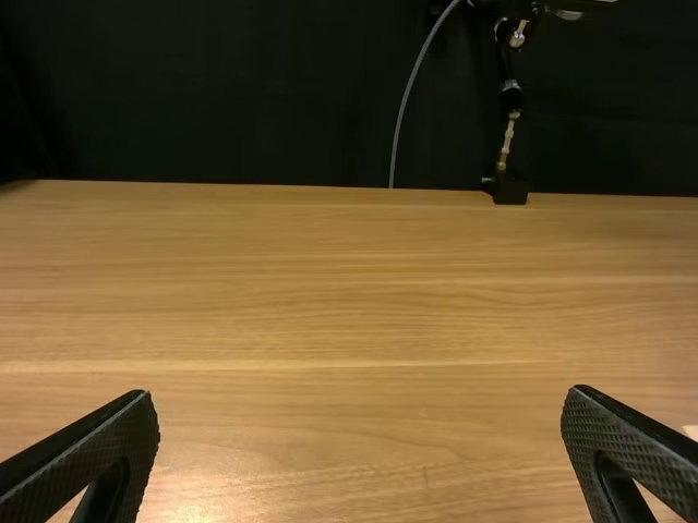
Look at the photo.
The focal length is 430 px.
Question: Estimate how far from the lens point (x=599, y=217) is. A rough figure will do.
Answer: The camera is 57 centimetres from point (x=599, y=217).

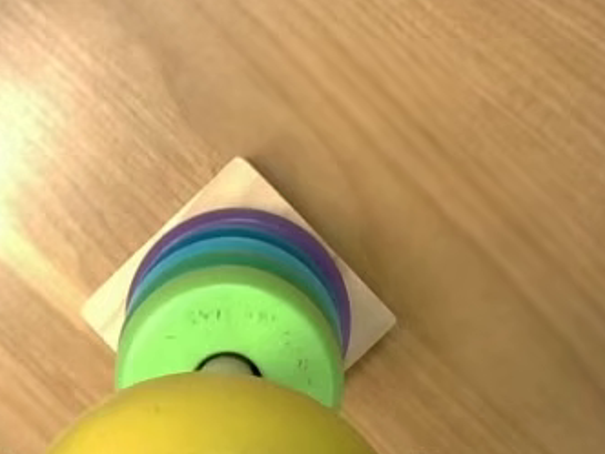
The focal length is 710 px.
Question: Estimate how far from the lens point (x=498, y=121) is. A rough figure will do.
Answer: The camera is 28 centimetres from point (x=498, y=121).

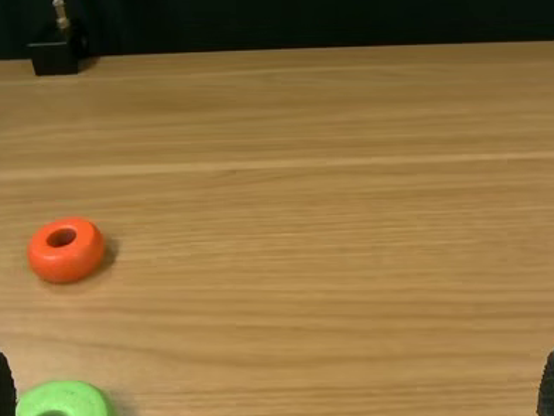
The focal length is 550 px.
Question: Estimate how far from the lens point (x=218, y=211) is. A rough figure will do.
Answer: The camera is 37 centimetres from point (x=218, y=211).

